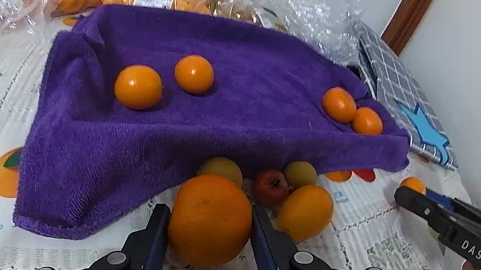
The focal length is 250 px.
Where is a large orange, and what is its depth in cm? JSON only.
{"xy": [209, 227], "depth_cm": 9.9}
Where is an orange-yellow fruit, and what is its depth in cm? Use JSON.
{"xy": [306, 212], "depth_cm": 13.1}
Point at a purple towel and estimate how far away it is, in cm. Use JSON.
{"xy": [95, 158], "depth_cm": 11.1}
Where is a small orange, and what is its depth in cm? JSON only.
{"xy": [137, 85], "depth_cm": 16.1}
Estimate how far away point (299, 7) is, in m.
0.339
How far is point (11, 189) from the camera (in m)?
0.109
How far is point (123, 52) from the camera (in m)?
0.226
